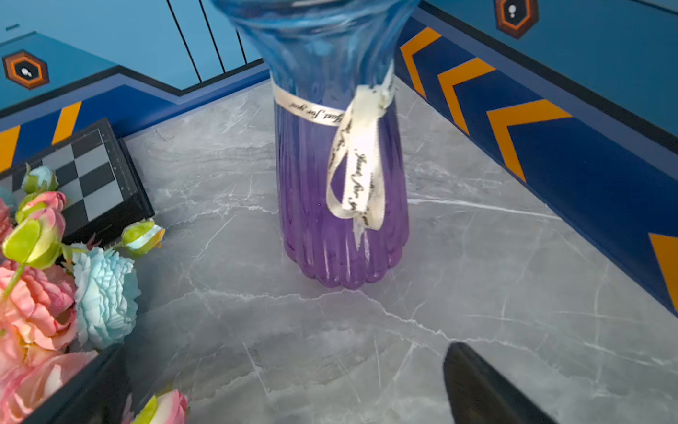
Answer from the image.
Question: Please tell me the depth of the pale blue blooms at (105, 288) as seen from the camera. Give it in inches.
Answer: It's roughly 8.0 in from the lens.

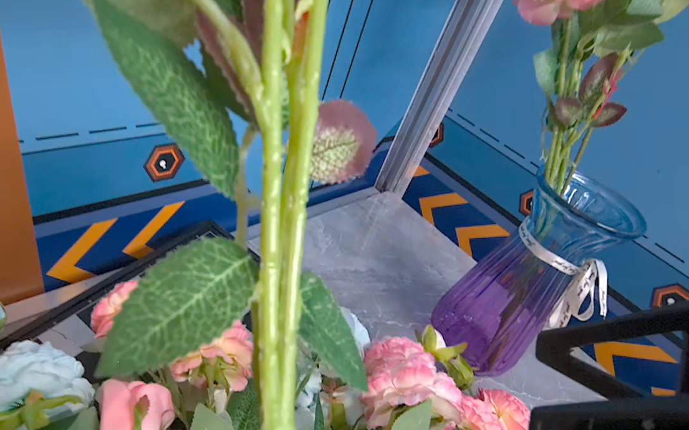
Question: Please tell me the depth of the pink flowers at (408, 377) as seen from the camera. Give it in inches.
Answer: It's roughly 13.1 in from the lens.

